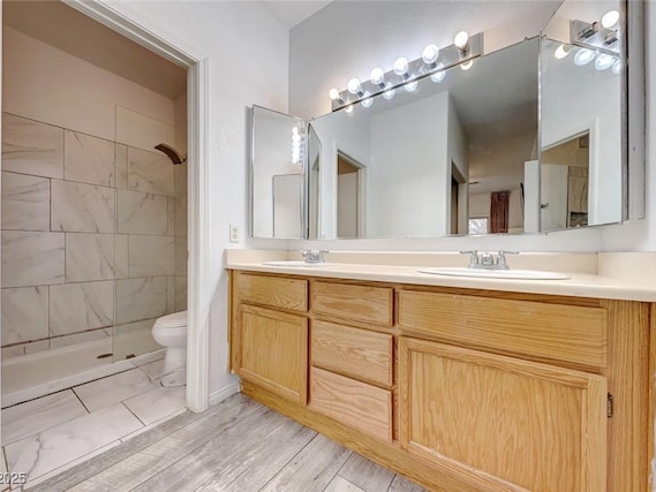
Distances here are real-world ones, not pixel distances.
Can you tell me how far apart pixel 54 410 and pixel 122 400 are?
31cm

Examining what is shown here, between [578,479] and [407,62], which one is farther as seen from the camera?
[407,62]

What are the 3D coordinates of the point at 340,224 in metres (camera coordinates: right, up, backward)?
(0.08, 0.14, -1.84)

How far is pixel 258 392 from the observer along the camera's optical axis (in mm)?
1626

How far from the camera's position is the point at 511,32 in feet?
4.24

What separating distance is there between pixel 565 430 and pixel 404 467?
614 millimetres

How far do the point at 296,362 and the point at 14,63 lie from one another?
279 cm

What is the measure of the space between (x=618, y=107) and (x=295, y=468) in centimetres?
174

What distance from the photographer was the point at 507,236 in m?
1.31

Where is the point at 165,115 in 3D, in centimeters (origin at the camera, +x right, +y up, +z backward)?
(-162, 129, -282)

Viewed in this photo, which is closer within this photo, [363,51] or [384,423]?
[384,423]

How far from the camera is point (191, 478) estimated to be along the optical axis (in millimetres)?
1090

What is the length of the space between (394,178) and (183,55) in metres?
1.31

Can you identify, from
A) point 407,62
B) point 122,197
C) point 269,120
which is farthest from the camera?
point 122,197

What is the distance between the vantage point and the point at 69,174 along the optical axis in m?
2.26

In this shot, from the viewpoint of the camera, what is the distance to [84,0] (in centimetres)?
113

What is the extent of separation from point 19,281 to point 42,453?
1.42 m

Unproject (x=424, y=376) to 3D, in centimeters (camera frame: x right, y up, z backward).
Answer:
(34, -45, -98)

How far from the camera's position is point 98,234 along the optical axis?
2.41 metres

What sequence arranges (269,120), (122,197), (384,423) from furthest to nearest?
(122,197) → (269,120) → (384,423)

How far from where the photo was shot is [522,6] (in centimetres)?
127

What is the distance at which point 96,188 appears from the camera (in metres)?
2.40

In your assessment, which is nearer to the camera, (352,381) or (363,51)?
(352,381)
